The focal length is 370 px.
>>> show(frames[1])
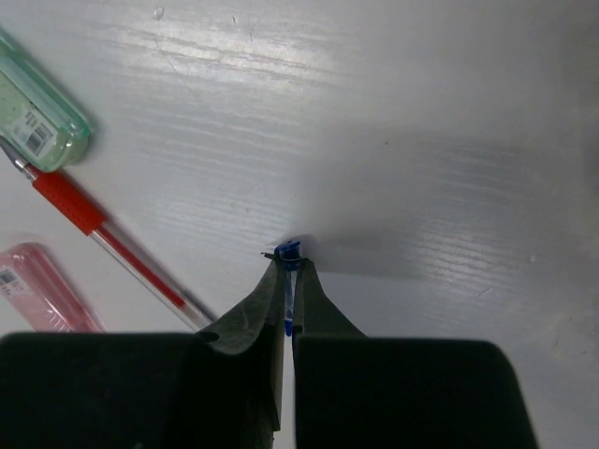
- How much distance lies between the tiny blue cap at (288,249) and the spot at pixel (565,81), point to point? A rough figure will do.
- 11 centimeters
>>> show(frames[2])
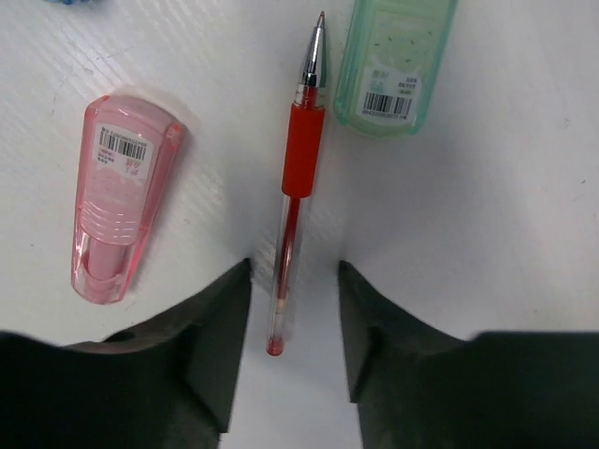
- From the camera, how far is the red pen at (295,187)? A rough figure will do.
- 12 centimeters from the camera.
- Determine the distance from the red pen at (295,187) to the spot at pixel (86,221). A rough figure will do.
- Just about 7 centimeters.
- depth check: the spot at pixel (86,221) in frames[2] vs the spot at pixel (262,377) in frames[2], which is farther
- The spot at pixel (262,377) in frames[2] is deeper.
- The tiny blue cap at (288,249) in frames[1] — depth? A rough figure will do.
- It's about 15 centimeters away.
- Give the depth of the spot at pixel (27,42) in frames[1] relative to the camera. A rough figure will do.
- 13 centimeters or so.
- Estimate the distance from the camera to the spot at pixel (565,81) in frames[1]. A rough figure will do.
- I'd say 11 centimeters.
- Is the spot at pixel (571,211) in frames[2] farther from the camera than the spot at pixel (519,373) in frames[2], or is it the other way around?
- The spot at pixel (571,211) in frames[2], it's more distant.
